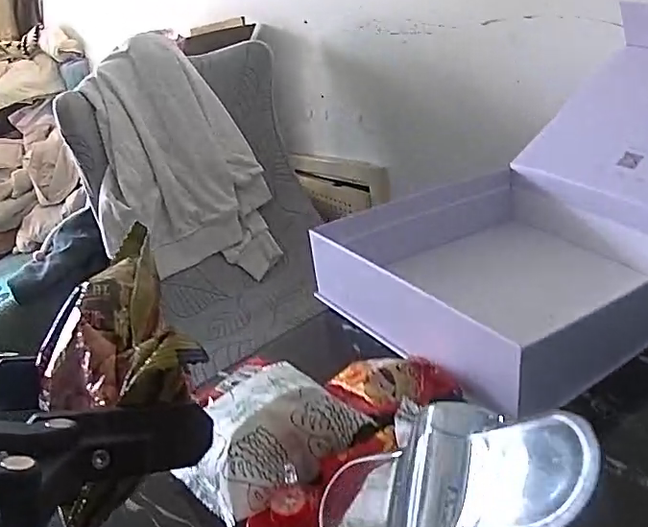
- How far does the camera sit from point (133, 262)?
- 20.3 centimeters from the camera.
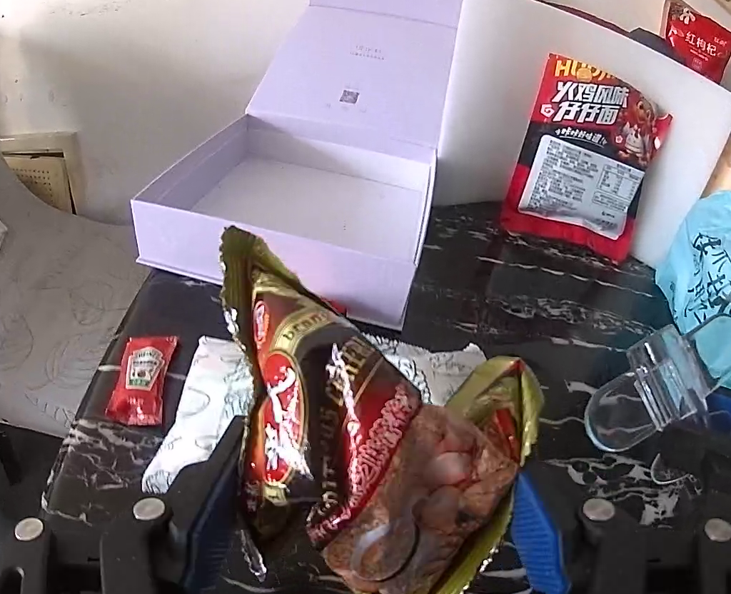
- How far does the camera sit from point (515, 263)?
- 41.4 centimeters from the camera.
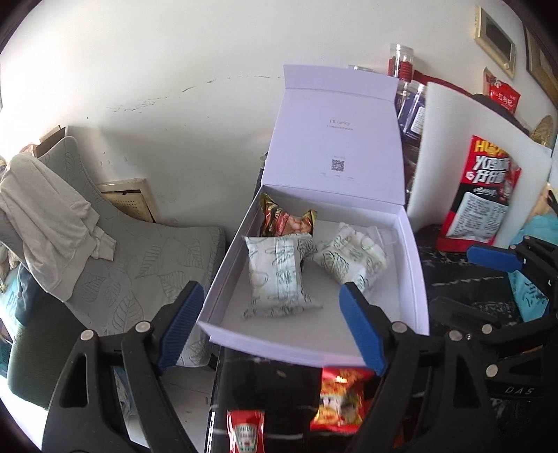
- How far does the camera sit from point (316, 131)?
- 32.9 centimeters from the camera.
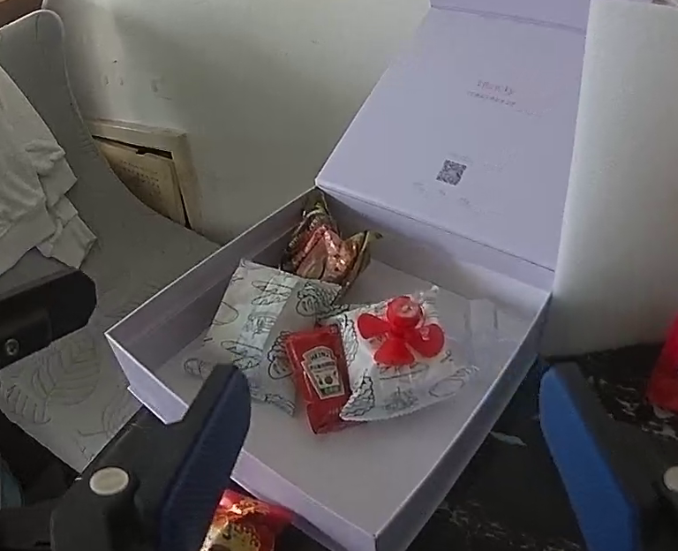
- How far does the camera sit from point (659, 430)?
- 30.4 centimeters from the camera.
